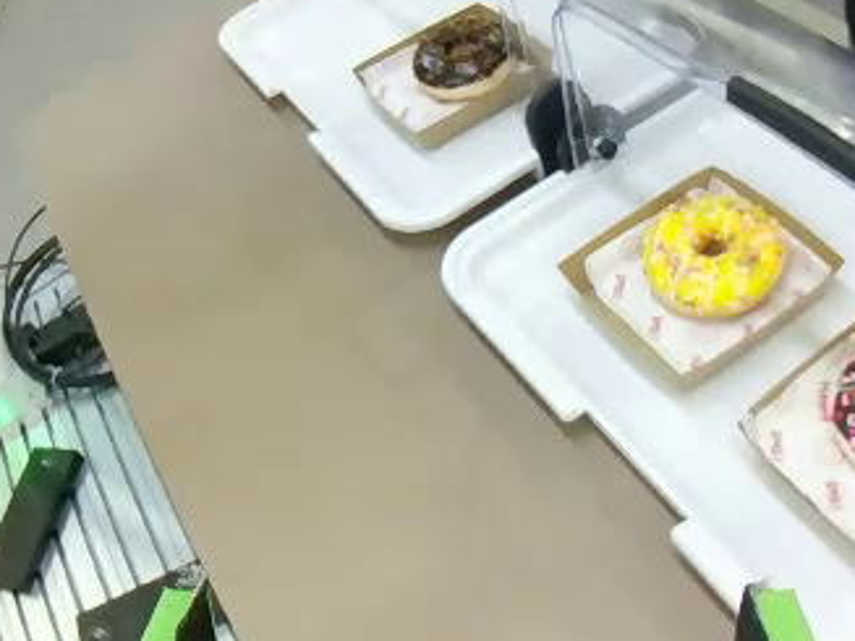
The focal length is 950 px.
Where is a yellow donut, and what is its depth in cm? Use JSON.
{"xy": [715, 252], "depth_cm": 60.4}
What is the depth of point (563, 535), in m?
0.545
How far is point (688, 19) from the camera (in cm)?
50.8
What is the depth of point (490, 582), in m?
0.540
